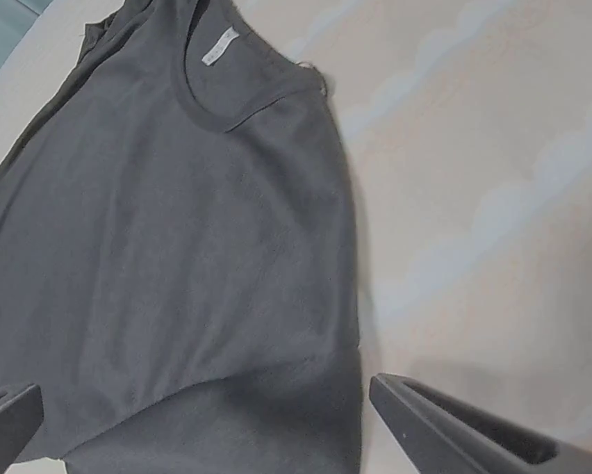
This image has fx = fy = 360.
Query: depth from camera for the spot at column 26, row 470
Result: 20.9 centimeters.
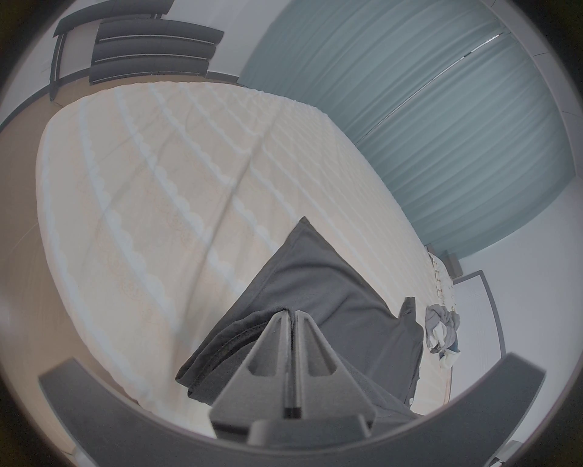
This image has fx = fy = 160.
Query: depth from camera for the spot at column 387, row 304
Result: 34.9 centimeters.
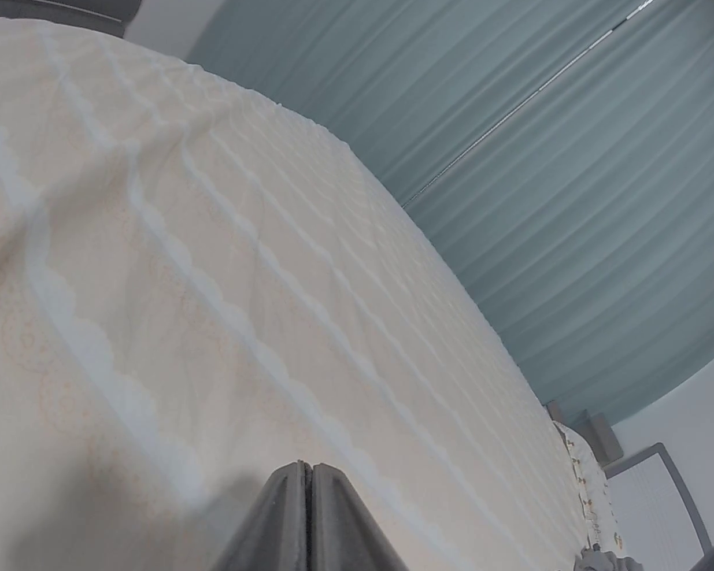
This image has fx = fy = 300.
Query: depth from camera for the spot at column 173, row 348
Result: 11.6 centimeters.
